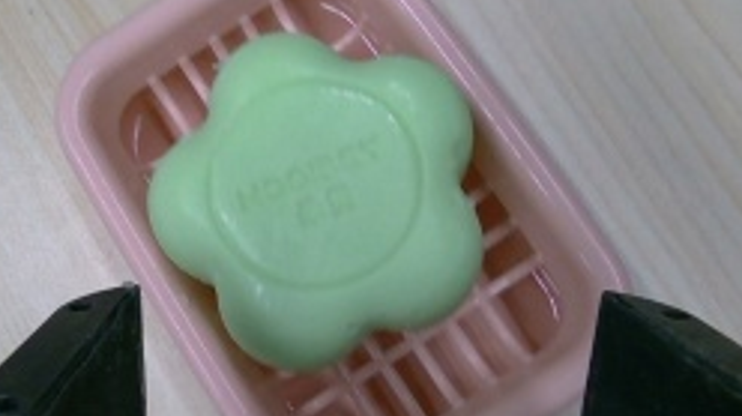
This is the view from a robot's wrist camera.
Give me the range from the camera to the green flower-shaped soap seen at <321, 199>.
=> 11.8 centimeters
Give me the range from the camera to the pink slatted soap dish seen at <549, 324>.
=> 14.5 centimeters
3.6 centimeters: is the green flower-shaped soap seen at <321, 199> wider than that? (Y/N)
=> Y
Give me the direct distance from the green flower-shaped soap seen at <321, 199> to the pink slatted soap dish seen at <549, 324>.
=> 6.3 centimeters
